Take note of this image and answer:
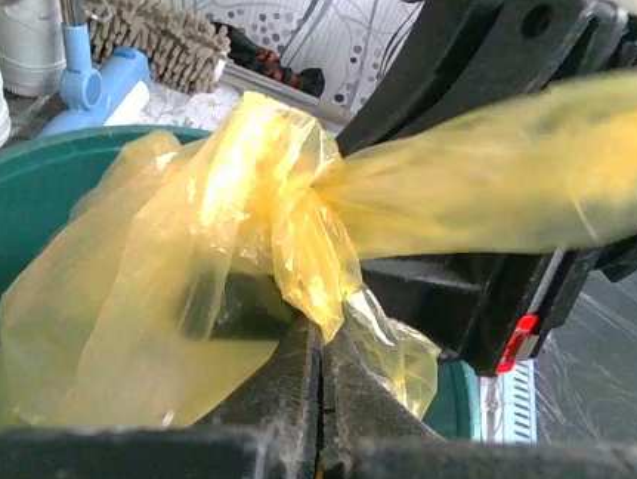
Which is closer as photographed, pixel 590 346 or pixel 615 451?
pixel 615 451

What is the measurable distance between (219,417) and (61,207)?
233 mm

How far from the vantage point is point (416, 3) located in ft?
2.57

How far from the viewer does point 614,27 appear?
0.15 metres

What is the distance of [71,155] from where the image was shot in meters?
0.28

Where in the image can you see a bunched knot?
[285, 207]

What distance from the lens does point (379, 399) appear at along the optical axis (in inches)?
3.59

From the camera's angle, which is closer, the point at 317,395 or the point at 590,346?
the point at 317,395

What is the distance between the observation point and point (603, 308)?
749 mm

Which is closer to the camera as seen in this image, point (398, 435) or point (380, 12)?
point (398, 435)

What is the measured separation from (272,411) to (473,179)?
0.08m

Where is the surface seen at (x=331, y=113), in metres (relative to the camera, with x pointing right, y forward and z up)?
(0.019, 0.804, 0.173)

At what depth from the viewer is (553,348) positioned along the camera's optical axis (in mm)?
677

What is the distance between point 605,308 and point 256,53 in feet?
1.95

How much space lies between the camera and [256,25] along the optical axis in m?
0.86

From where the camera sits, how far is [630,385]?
27.04 inches

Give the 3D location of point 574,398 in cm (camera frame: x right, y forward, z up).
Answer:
(29.2, 64.3, -18.2)
